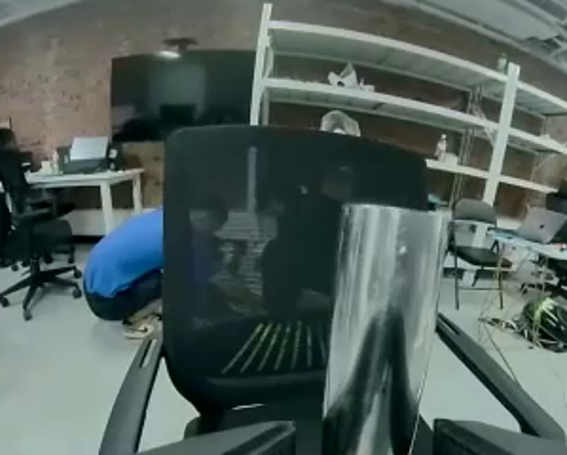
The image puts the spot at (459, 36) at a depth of 2.58 metres.
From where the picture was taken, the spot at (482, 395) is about 1.03 metres away.
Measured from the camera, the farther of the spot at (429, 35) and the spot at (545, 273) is the spot at (429, 35).
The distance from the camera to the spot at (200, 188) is 0.52 metres.
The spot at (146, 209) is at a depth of 3.12 metres.
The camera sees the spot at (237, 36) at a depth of 2.77 metres.
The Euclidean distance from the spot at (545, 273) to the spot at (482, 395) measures 2.24 metres.
